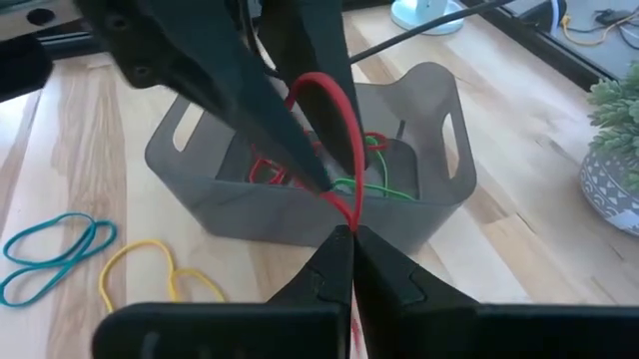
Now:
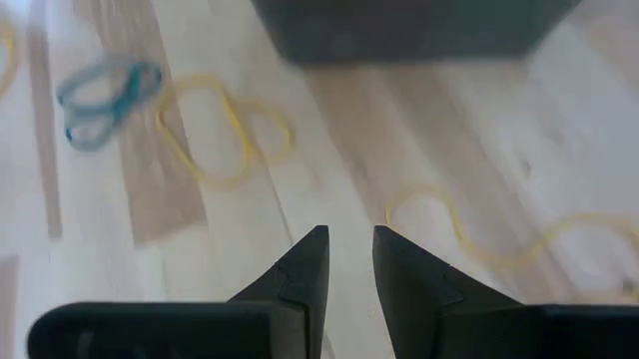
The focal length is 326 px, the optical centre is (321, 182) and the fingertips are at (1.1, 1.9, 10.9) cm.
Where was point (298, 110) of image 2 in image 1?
[236, 280]
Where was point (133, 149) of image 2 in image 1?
[66, 311]
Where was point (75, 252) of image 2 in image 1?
out of view
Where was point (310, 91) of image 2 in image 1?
[250, 259]
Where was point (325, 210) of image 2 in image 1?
out of view
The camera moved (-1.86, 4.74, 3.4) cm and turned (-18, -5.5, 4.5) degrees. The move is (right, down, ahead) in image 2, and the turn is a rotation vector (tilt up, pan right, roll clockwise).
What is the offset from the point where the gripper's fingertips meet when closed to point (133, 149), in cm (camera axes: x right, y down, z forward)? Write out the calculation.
Match in image 1: (66, 311)
Lens distortion: small
Corrected for the turn = (66, 311) rotated by (18, 5.5, -4.5) degrees = (135, 214)
Disparity in y = 214 - 149 = 65 px
Pixels from centre = 214 - 182 = 32 px
Depth = (focal length * move down - pixels from centre * move ahead) / disparity = (326 * 4.74 - 32 * 3.4) / 65 = (1545.24 - 108.8) / 65 = 1436.44 / 65 = 22.1 cm
Right of the camera ~ -12.9 cm
Down from the camera ~ -2.3 cm
From the fingertips = (right, down, depth) - fingertips = (-12.9, -2.3, 22.1) - (1.1, 1.9, 10.9) = (-14.0, -4.2, 11.2) cm
Between the fingers? no
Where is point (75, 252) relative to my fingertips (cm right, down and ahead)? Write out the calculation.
Match in image 1: out of view, so can't triangulate
Depth ~ 19.4 cm
Right of the camera ~ -14.9 cm
Down from the camera ~ 4.2 cm
From the fingertips = (right, down, depth) - fingertips = (-14.9, 4.2, 19.4) - (1.1, 1.9, 10.9) = (-16.0, 2.3, 8.5) cm
Between the fingers? no
